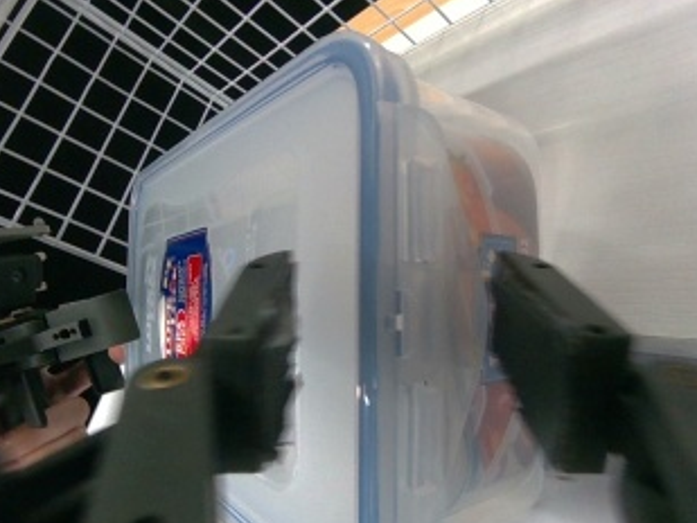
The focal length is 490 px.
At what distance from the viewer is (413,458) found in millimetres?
83

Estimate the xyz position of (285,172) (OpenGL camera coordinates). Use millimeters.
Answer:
(-15, 21, -114)

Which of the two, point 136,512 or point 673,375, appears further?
point 673,375

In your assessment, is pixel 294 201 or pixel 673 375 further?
pixel 294 201

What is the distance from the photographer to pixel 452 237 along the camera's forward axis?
0.303 ft

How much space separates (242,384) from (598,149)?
0.433ft

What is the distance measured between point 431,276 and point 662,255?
0.07 meters

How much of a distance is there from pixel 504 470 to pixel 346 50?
3.88 inches

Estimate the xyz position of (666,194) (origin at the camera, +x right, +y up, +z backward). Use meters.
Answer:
(0.084, 0.018, -0.129)

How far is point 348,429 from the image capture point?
8.4 cm

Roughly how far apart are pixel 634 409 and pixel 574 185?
0.10 meters

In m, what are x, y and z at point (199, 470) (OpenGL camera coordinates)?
(-0.015, -0.021, -0.050)

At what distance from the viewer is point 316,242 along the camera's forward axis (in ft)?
0.32

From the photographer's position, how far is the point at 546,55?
7.14 inches

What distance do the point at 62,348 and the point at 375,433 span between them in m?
0.19

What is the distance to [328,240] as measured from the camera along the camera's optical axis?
0.09 m

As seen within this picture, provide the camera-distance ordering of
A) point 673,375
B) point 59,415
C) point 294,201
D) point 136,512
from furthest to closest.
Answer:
1. point 59,415
2. point 294,201
3. point 673,375
4. point 136,512

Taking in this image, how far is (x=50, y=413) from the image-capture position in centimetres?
24.4

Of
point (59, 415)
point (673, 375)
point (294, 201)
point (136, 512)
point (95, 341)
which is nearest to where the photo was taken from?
point (136, 512)

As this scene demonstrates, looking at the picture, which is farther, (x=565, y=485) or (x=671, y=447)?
(x=565, y=485)

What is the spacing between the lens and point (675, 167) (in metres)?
0.13

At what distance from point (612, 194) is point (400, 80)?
8.7 centimetres

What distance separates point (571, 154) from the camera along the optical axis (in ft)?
0.51
